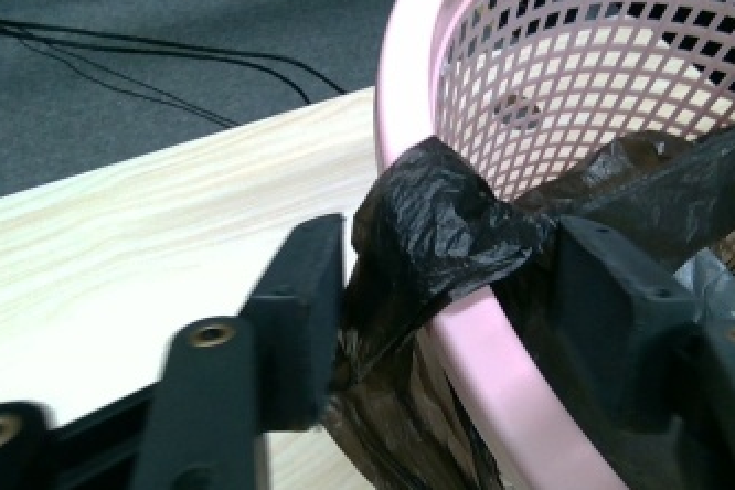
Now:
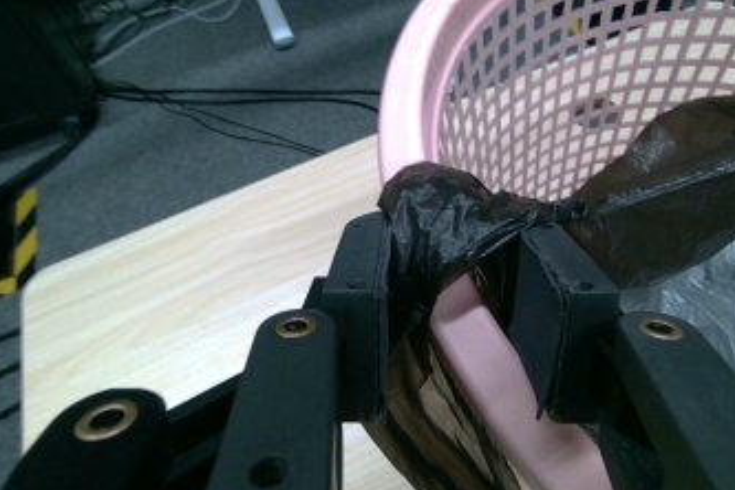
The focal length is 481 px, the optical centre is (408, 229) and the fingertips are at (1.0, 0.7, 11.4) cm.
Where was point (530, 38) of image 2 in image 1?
[510, 25]
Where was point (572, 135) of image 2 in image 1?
[499, 133]
